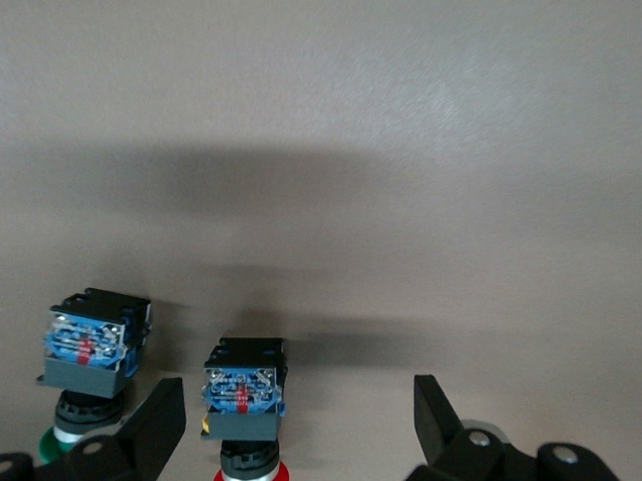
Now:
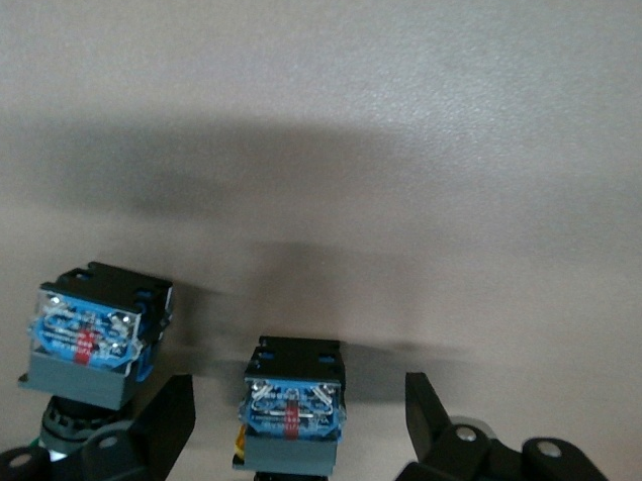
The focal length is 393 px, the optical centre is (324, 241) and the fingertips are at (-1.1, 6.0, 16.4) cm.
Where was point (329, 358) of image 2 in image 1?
[270, 351]
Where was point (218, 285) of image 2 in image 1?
[186, 300]
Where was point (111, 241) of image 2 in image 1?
[102, 271]
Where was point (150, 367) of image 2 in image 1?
[135, 366]
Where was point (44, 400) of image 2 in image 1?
[57, 394]
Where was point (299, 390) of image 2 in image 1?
[245, 375]
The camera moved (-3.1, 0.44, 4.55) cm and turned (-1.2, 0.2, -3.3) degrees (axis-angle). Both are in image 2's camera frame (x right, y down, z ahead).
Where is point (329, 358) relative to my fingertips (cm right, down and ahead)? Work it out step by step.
In image 1: (270, 351)
Lens distortion: small
With the camera's turn undone = (270, 351) rotated by (1.2, -0.2, 3.3) degrees = (263, 339)
Disparity in x = 263 - 329 = -66 px
Pixels from centre = 263 - 324 = -61 px
Depth = (focal length * move right - pixels from centre * move ahead) / disparity = (393 * (-3.1) - (-61) * 4.55) / (-66) = (-1218.3 - (-277.55)) / (-66) = -940.75 / (-66) = 14.3 cm
Right of the camera = (x - centre x) * depth / focal length = (329 - 324) * 14.3 / 393 = 0.2 cm
Down from the camera = (y - centre y) * depth / focal length = (358 - 241) * 14.3 / 393 = 4.3 cm
From the fingertips = (right, down, depth) - fingertips = (0.2, 4.3, 14.3) - (-1.1, 6.0, 16.4) = (1.3, -1.7, -2.1) cm
Between the fingers? no
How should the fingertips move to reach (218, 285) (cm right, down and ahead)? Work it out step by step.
In image 1: (186, 300)
Lens distortion: small
With the camera's turn undone = (186, 300) rotated by (1.2, -0.2, 3.3) degrees = (182, 284)
Disparity in x = 182 - 218 = -36 px
Pixels from centre = 182 - 324 = -142 px
Depth = (focal length * move right - pixels from centre * move ahead) / disparity = (393 * (-3.1) - (-142) * 4.55) / (-36) = (-1218.3 - (-646.1)) / (-36) = -572.2 / (-36) = 15.9 cm
Right of the camera = (x - centre x) * depth / focal length = (218 - 324) * 15.9 / 393 = -4.3 cm
Down from the camera = (y - centre y) * depth / focal length = (285 - 241) * 15.9 / 393 = 1.8 cm
From the fingertips = (right, down, depth) - fingertips = (-4.3, 1.8, 15.9) - (-1.1, 6.0, 16.4) = (-3.2, -4.2, -0.5) cm
Between the fingers? no
